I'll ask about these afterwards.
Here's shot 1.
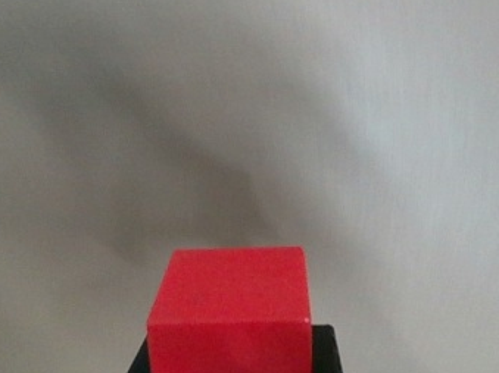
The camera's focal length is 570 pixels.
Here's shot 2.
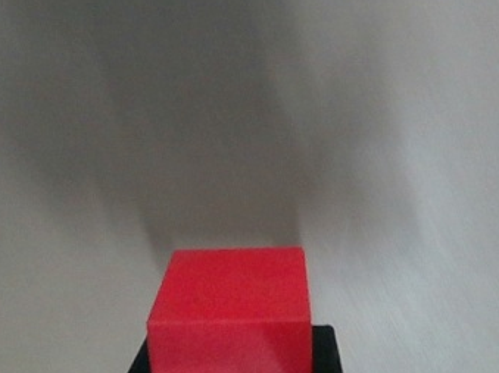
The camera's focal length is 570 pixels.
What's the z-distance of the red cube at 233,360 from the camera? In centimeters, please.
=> 12.3 cm
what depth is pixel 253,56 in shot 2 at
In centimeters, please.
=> 18.4 cm
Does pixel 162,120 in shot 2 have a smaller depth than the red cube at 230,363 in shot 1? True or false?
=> False
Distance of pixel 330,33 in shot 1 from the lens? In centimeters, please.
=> 20.1 cm
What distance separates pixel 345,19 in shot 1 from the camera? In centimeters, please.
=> 20.0 cm
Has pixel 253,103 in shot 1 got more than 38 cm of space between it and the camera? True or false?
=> False
